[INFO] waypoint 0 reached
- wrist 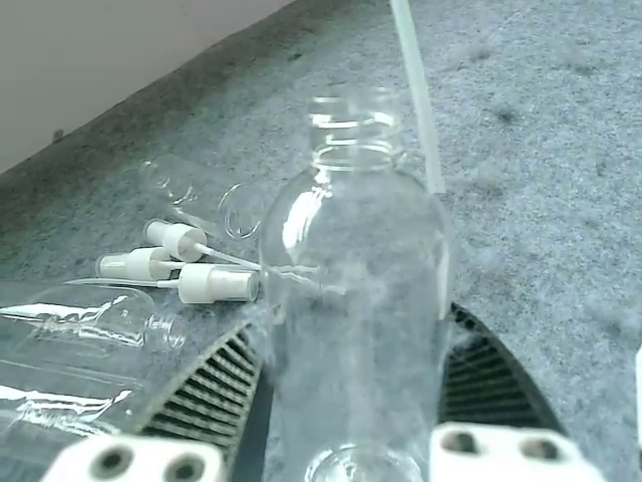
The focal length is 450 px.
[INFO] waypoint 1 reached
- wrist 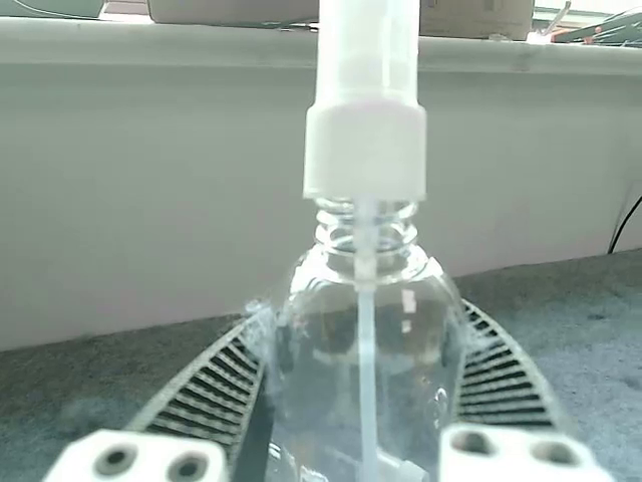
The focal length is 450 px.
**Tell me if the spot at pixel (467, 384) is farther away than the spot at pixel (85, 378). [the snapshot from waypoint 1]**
no

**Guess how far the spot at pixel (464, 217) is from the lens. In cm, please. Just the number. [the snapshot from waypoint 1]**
55.6

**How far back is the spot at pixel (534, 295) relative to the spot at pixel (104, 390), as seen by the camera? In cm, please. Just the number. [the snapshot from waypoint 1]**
12.7

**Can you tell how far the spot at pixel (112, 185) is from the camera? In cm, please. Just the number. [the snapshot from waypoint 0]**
37.3

